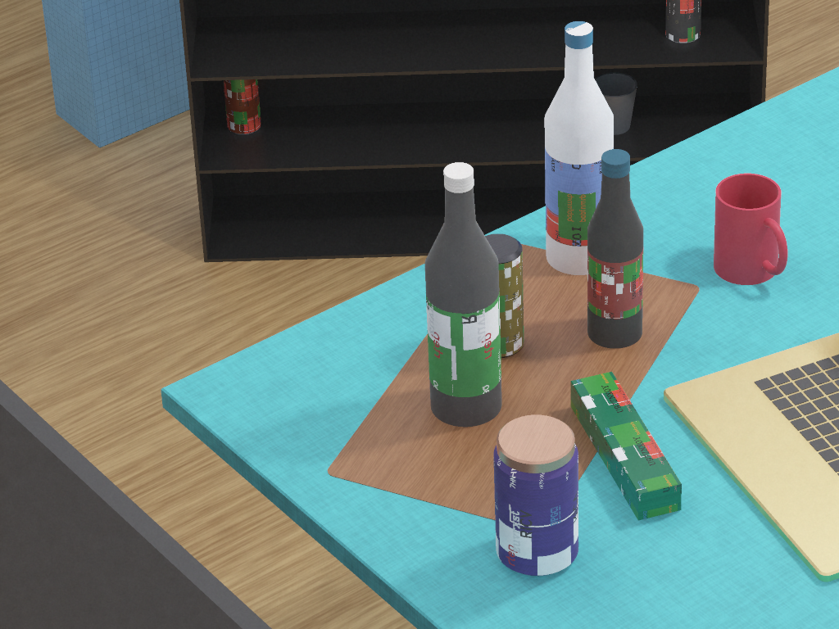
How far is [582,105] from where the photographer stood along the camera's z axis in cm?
330.4

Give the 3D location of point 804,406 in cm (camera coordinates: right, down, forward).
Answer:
(40.5, 9.7, 320.2)

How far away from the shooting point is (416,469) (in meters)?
3.161

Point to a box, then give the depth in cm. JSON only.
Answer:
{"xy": [626, 445], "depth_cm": 312.3}

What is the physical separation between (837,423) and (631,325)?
262mm

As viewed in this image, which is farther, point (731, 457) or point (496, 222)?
point (496, 222)

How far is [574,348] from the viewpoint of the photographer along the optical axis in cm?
331.6

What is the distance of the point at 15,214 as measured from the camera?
4.899 m

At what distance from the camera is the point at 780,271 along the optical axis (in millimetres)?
3360

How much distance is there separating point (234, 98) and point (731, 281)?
147.6 cm

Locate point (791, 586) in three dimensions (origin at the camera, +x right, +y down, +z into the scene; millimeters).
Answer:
(366, 267, 2999)

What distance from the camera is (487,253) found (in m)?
3.111

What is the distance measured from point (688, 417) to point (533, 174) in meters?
1.725

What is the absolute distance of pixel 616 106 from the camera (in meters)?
4.669

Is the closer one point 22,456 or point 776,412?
point 22,456

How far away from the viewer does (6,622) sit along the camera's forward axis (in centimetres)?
316.2

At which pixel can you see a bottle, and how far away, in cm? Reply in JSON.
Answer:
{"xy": [615, 259], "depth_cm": 324.2}

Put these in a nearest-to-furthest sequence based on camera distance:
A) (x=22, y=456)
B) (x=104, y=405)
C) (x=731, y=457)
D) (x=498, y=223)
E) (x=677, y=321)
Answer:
1. (x=22, y=456)
2. (x=731, y=457)
3. (x=677, y=321)
4. (x=104, y=405)
5. (x=498, y=223)

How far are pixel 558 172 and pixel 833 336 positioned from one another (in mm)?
350
